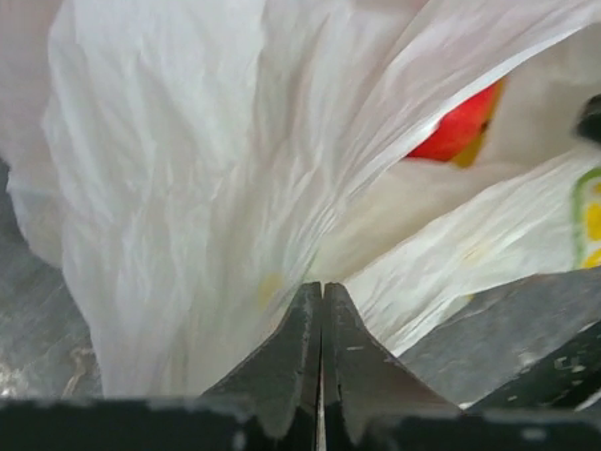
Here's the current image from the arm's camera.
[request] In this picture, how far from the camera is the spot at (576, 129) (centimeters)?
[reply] 20.9 cm
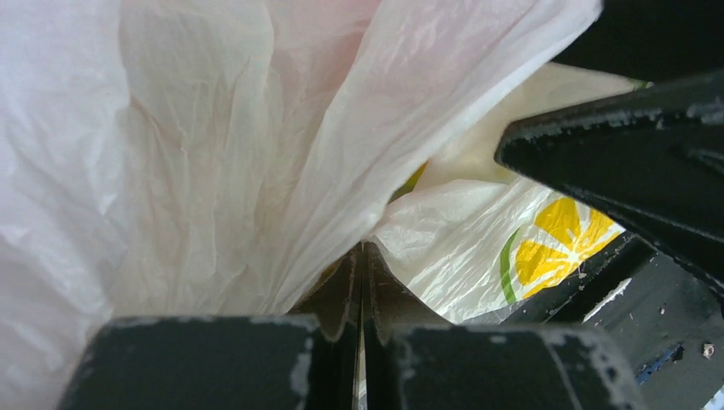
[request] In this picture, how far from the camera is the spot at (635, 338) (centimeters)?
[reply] 23.3 cm
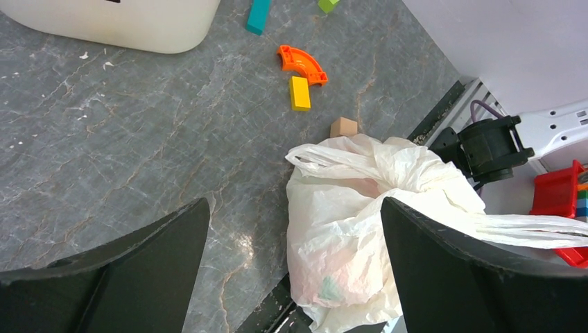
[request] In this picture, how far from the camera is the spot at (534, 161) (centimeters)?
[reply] 67.1 cm
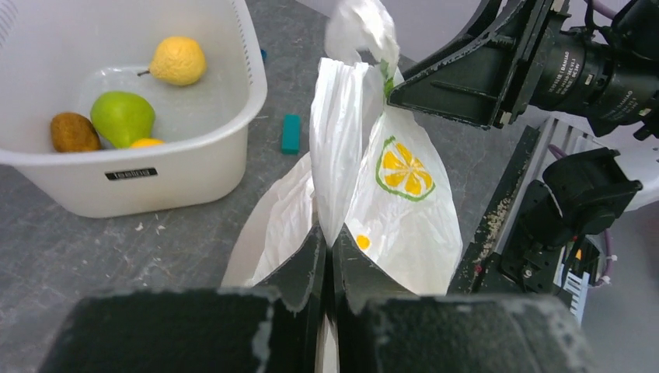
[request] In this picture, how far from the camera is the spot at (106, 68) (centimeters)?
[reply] 53.4 cm
